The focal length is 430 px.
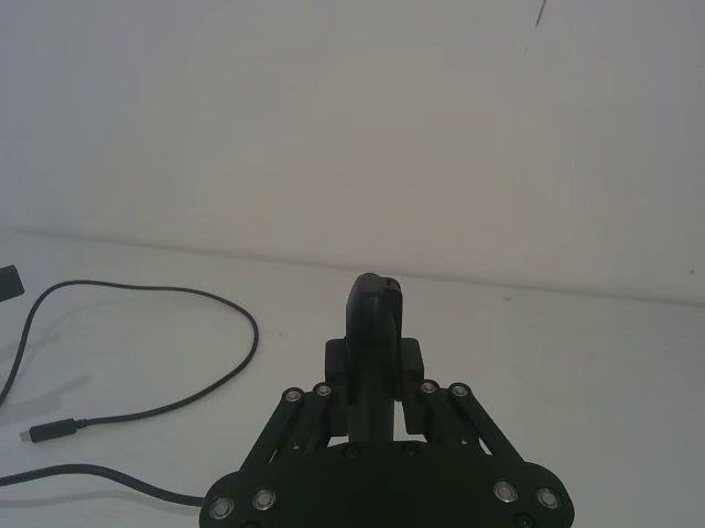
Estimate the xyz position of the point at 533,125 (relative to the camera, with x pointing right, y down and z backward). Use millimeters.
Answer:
(193, -149, -463)

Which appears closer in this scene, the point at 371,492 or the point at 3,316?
the point at 371,492

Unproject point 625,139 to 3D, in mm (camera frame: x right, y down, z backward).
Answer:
(283, -131, -449)

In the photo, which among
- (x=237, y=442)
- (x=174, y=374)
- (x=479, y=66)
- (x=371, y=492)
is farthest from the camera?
(x=479, y=66)

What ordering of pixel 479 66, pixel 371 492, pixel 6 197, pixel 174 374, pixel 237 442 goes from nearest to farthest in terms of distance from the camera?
pixel 371 492 < pixel 237 442 < pixel 174 374 < pixel 479 66 < pixel 6 197

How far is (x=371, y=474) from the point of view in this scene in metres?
0.105

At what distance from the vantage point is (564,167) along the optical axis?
0.476 m

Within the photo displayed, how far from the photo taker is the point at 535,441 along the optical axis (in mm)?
322

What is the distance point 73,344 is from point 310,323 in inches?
8.99

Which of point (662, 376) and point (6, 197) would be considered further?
point (6, 197)

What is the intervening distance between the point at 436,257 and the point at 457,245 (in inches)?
1.20

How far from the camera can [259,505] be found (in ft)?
0.319

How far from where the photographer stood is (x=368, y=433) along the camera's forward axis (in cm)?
15.7

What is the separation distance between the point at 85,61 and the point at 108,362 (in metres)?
0.391

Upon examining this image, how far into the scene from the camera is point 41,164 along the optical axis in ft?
2.053

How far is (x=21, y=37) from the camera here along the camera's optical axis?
1.784 feet

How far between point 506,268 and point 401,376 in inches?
16.61

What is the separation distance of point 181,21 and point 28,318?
0.367m

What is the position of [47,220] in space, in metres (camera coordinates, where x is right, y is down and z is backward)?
(-0.479, -0.068, -0.670)

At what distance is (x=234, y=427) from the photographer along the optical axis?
1.084 ft

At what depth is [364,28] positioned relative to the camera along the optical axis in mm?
454

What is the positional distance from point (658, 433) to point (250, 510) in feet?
1.185

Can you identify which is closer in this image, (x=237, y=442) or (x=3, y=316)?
(x=237, y=442)
